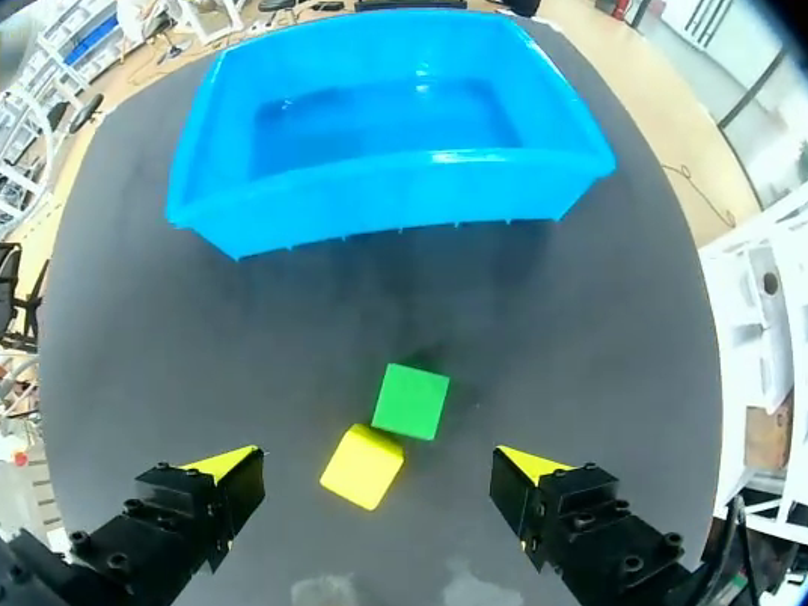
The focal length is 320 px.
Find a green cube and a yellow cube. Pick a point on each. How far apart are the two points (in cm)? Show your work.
Green cube: pixel (410, 404), depth: about 14.0 cm
Yellow cube: pixel (364, 468), depth: about 13.6 cm
Gap across the image: about 3.6 cm
Depth gap = 14.0 - 13.6 = 0.4 cm
Straight-line distance = sqrt(gap across the image^2 + depth gap^2) = sqrt(3.6^2 + 0.4^2) = 3.6 cm
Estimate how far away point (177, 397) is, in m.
0.17
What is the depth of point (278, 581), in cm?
15.4
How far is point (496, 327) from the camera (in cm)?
16.9
